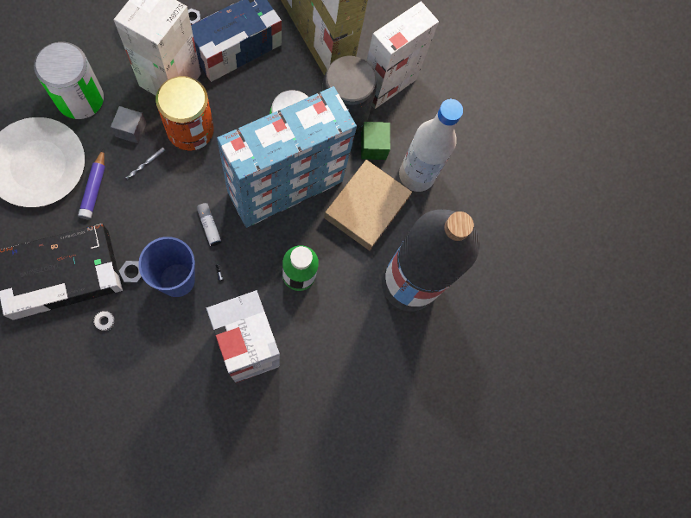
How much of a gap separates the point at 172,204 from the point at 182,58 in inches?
8.64

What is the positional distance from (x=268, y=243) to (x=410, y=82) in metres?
0.363

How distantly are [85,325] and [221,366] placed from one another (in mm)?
207

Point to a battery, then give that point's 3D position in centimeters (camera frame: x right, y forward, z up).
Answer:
[208,224], at (-20.8, 106.2, 5.2)

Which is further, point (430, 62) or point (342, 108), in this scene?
point (430, 62)

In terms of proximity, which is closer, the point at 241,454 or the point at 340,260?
the point at 241,454

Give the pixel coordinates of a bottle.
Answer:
(431, 148)

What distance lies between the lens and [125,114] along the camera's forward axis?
3.521 feet

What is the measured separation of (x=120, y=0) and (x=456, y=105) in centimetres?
61.8

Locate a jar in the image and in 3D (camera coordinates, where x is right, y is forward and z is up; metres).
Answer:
[352, 86], at (0.011, 1.023, 0.252)

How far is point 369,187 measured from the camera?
3.577ft

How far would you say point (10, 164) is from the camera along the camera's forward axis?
3.511 ft

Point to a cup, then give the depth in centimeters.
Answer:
[167, 266], 105.1 centimeters

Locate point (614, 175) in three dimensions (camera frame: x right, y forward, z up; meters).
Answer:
(0.449, 1.168, 0.139)

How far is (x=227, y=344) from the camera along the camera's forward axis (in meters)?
0.874

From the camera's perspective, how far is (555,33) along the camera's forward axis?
122.6 centimetres

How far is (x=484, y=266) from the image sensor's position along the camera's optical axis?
1.107m

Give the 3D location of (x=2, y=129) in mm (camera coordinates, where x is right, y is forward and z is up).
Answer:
(-524, 1068, 197)

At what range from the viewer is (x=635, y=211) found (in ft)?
3.792

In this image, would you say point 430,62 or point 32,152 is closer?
point 32,152

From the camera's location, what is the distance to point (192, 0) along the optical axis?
1174 mm
